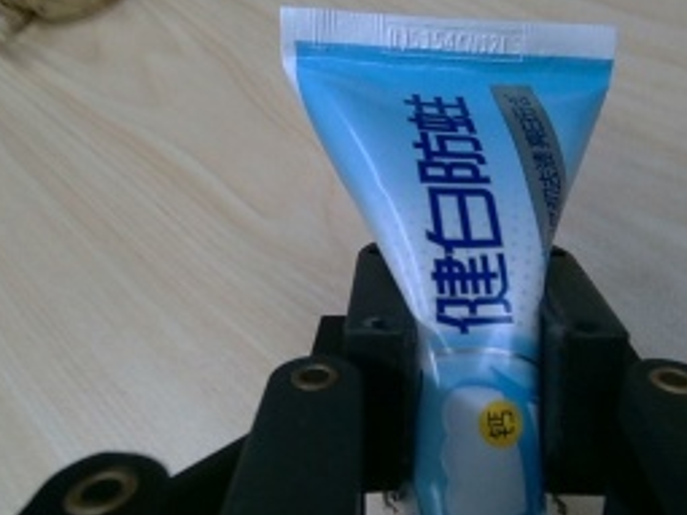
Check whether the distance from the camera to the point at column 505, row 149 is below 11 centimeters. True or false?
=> True
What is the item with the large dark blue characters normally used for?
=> Brushing teeth
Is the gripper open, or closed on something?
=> Closed on something
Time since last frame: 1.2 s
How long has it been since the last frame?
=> 1.2 s
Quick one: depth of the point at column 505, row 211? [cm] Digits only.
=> 8.4
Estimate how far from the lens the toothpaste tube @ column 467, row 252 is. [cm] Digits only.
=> 8.3
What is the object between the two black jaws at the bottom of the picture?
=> A blue and white tube
